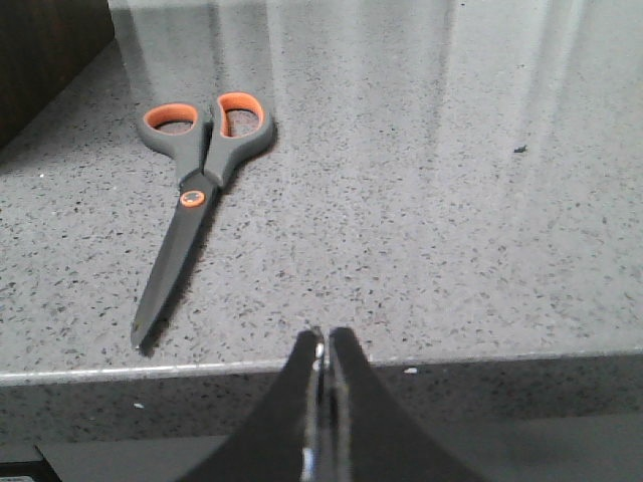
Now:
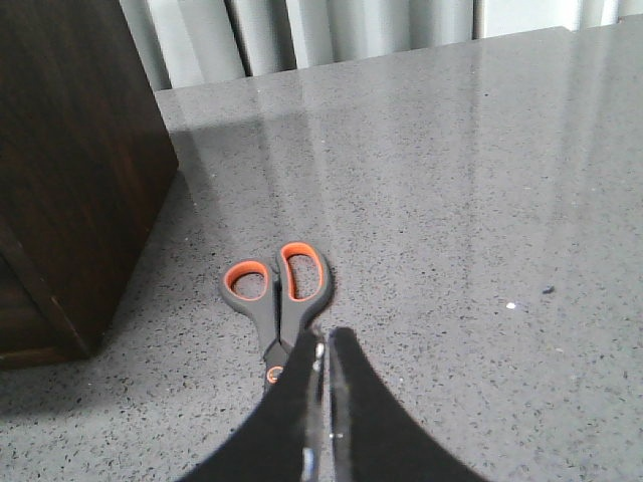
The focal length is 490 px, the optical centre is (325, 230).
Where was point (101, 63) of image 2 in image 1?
out of view
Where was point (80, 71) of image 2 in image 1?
out of view
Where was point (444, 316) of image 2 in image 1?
[401, 166]
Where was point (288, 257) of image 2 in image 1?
[227, 110]
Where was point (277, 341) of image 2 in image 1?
[200, 172]
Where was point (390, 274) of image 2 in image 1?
[343, 130]
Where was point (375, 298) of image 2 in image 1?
[323, 149]
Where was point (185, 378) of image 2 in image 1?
[78, 204]
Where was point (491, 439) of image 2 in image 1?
[446, 269]
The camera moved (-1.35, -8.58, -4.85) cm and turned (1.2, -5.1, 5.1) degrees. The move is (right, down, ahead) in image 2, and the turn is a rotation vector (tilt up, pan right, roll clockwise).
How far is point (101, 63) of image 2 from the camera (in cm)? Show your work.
In image 1: out of view, so can't triangulate
Depth ≈ 36.3 cm
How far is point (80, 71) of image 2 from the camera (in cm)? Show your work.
In image 1: out of view, so can't triangulate
Depth ≈ 33.1 cm
